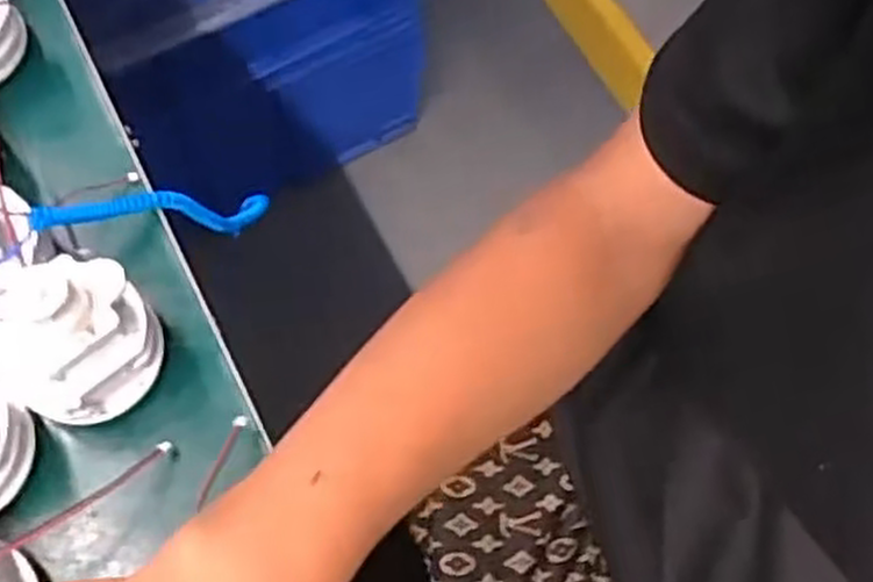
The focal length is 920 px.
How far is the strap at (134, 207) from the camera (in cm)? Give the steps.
Endpoints: (33, 208), (264, 213)
Physical size ~ 13.1 cm
Size in the image = sqrt((264 - 33)**2 + (213 - 208)**2) = 231 px
Distance from the camera = focal length * physical size / size in the image = 920 * 13.1 / 231 = 52.2 cm
